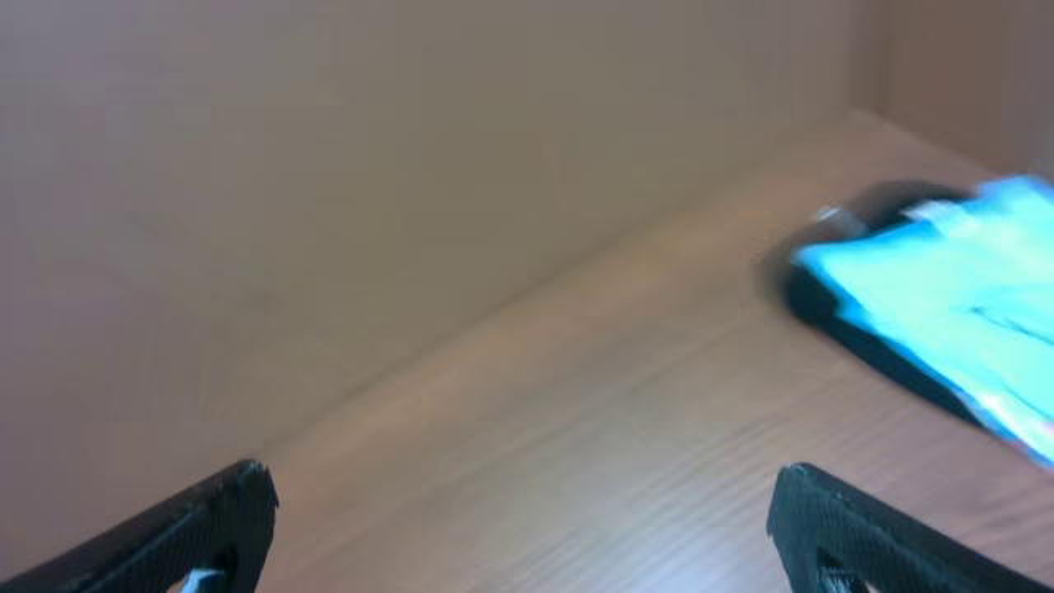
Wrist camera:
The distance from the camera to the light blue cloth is 43.6 cm.
